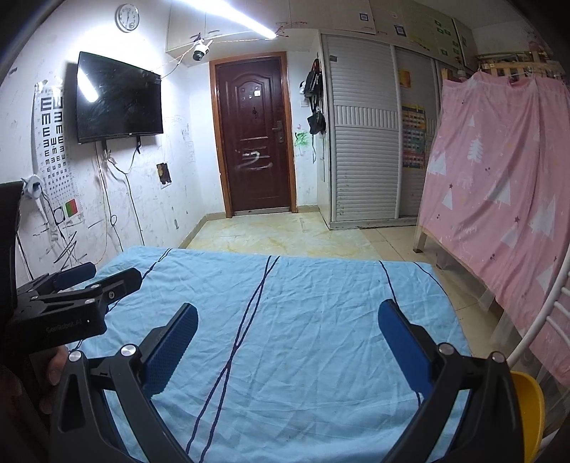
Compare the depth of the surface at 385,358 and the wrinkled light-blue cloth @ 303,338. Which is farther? the wrinkled light-blue cloth @ 303,338
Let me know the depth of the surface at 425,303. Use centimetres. 21.4 centimetres
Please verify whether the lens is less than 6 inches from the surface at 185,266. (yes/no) no
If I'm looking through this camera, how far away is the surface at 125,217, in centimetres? 112.6 centimetres
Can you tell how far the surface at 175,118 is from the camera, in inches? 69.0 inches
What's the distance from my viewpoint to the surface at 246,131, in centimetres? 230.6 centimetres
